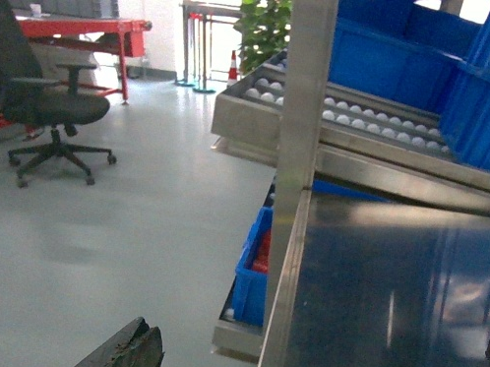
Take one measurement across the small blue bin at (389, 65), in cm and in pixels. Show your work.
Real size ≈ 16.1 cm
Edges: (380, 95), (398, 38)
Apparent size = √((398 - 380)² + (95 - 38)²) = 60 px
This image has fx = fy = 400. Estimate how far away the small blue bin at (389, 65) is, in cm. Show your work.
Depth = focal length × real size / apparent size = 400 × 16.1 / 60 = 107.3 cm
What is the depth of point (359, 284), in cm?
48.0
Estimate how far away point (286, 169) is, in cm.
68.6
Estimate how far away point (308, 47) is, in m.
0.573
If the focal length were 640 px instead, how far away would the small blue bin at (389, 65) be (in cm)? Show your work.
Depth = focal length × real size / apparent size = 640 × 16.1 / 60 = 171.7 cm
